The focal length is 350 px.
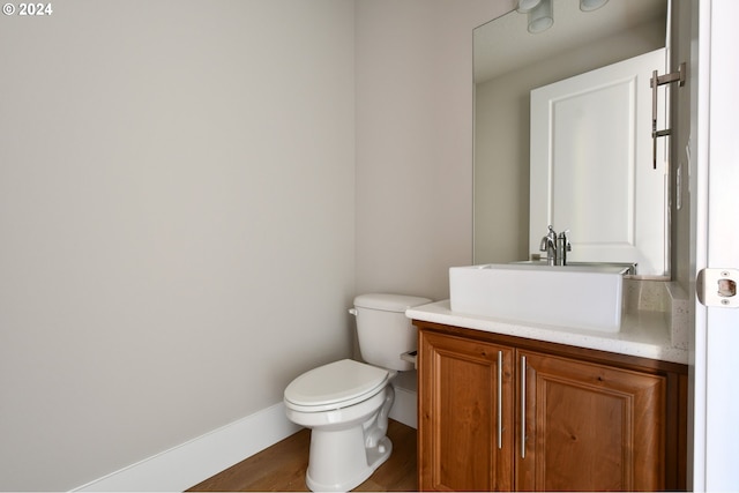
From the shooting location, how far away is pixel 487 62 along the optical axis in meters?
1.67

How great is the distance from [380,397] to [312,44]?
6.36 ft

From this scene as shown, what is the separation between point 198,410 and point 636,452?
64.8 inches

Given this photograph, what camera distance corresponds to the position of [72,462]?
1.28 metres

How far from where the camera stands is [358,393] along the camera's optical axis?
1469mm

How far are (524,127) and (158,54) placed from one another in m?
1.60

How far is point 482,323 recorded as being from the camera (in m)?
1.14

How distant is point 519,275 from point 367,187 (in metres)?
1.27

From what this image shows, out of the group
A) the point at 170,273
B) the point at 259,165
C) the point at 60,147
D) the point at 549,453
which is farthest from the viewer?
the point at 259,165

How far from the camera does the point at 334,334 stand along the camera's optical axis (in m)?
2.17

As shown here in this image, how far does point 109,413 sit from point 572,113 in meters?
2.18

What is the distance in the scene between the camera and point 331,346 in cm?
216

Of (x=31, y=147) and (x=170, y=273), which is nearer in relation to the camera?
(x=31, y=147)

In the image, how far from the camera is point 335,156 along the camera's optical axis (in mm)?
2160

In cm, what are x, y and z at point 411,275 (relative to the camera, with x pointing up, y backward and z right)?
(-16, -200, 24)

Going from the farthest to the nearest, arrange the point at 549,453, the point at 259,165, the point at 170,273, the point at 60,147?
the point at 259,165
the point at 170,273
the point at 60,147
the point at 549,453

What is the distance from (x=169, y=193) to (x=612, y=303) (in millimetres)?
1667

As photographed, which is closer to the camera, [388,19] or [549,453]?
[549,453]

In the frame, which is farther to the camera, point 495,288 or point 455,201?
point 455,201

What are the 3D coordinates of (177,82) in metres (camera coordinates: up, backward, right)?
(0.71, -1.52, -0.83)

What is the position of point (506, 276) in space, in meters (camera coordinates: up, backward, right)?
(-0.10, -1.16, 0.45)

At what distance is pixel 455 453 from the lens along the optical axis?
1.23 metres

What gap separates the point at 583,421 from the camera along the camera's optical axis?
981 mm
